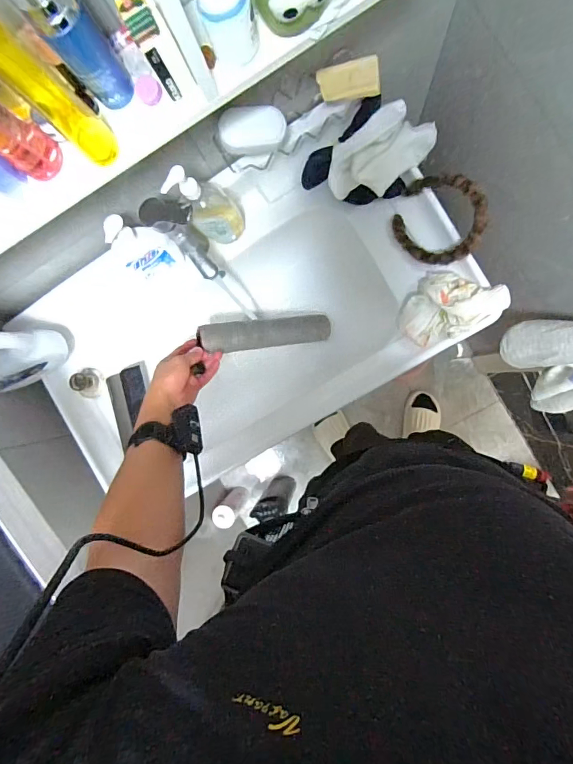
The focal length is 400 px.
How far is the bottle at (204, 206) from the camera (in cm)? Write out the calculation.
Edge pixels: (170, 168), (240, 237)
Real size ≈ 16.3 cm
Size in pixels = √((240 - 170)² + (237 - 168)²) = 98 px
Depth = focal length · real size / size in pixels = 400 · 16.3 / 98 = 66.5 cm
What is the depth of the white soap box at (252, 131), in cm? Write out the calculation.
Edge pixels: (216, 130), (287, 130)
Real size ≈ 10.5 cm
Size in pixels = 287 - 216 = 71 px
Depth = focal length · real size / size in pixels = 400 · 10.5 / 71 = 59.2 cm
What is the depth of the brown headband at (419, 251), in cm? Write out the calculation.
Edge pixels: (391, 220), (488, 219)
Real size ≈ 16.4 cm
Size in pixels = √((488 - 391)² + (220 - 219)²) = 97 px
Depth = focal length · real size / size in pixels = 400 · 16.4 / 97 = 67.6 cm
